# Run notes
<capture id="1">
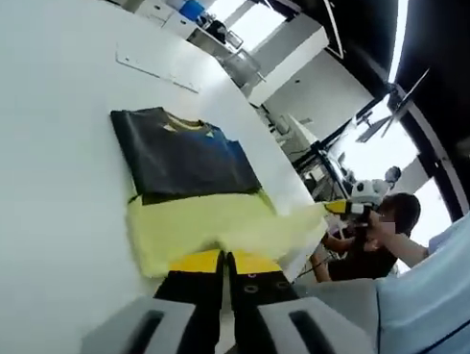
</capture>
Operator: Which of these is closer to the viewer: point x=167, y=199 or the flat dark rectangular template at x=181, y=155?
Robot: Point x=167, y=199.
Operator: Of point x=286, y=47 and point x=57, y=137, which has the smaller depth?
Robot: Point x=57, y=137.
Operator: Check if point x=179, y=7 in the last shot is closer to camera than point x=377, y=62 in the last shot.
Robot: Yes.
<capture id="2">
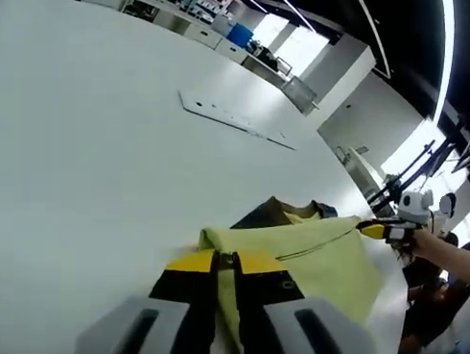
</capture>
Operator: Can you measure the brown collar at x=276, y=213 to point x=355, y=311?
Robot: 0.175 metres.
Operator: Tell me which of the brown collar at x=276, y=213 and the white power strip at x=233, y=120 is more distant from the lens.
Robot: The white power strip.
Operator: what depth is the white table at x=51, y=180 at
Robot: 0.099 metres.
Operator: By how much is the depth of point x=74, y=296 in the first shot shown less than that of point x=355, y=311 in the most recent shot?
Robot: 0.068 metres.
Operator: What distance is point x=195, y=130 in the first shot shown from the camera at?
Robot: 0.412 metres.
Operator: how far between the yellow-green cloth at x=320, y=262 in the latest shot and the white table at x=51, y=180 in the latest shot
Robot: 0.269 metres.
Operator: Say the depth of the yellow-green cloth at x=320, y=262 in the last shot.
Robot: 0.206 metres.
